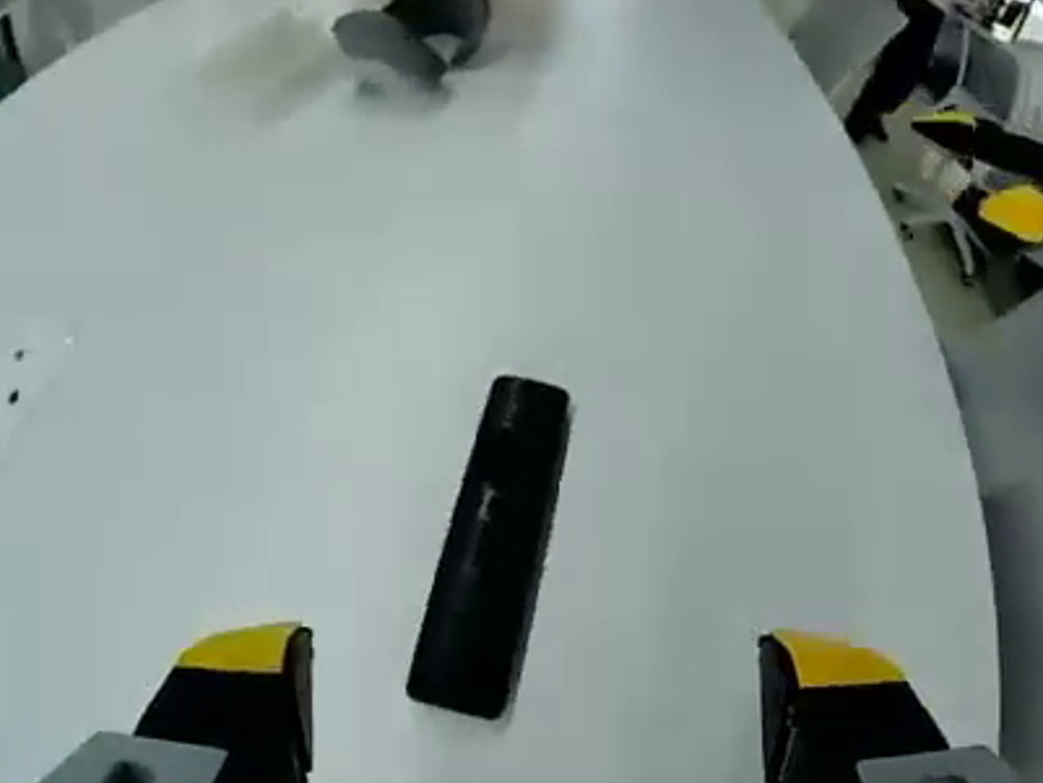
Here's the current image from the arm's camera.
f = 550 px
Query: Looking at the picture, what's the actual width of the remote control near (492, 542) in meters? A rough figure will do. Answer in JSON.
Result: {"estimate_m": 0.04}
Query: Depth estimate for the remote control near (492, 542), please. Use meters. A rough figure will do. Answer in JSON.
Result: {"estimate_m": 0.21}
